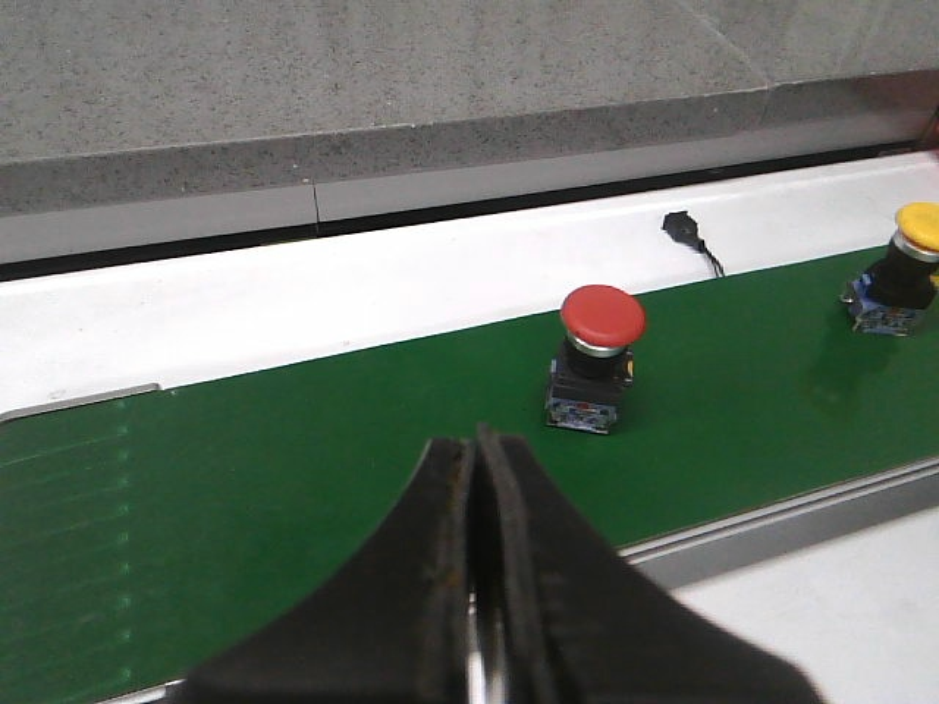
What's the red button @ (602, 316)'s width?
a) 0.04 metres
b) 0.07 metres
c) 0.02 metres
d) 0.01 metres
a

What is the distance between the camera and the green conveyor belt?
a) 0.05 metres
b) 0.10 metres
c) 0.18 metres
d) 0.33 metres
d

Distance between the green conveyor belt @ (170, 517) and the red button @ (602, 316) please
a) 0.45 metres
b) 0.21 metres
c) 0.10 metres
b

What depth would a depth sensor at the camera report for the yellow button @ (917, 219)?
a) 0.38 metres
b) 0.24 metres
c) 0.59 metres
a

